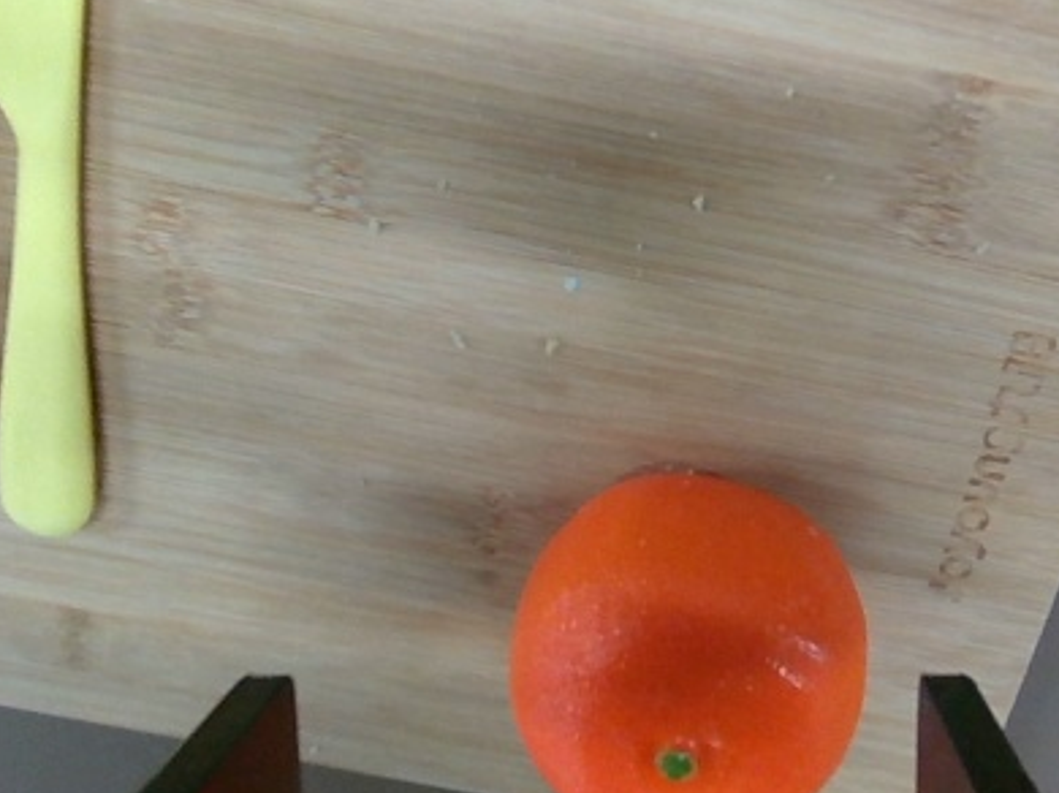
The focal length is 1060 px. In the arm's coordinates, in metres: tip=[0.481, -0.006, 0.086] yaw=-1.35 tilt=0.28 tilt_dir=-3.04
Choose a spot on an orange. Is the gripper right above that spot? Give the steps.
Orange: at (688, 634)
Where the gripper would land: (630, 540)
Gap right in the image: about 0.011 m
Gap up in the image: about -0.011 m
Image right, in the arm's axes = (cos(yaw), sin(yaw)) = (cos(-1.35), sin(-1.35)) = (0.219, -0.976)
Image up, in the arm's axes = (-sin(yaw), cos(yaw)) = (0.976, 0.219)
Move = gap right * image right + gap up * image up = 0.011 * (0.219, -0.976) + (-0.011) * (0.976, 0.219) = (-0.008, -0.013) m
New position = tip + move = (0.481, -0.006) + (-0.008, -0.013) = (0.473, -0.019) m
Length of the move = sqrt((-0.008)^2 + (-0.013)^2) = 0.015 m
Lined up (within 0.02 m)? 0.015 < 0.02, so yes
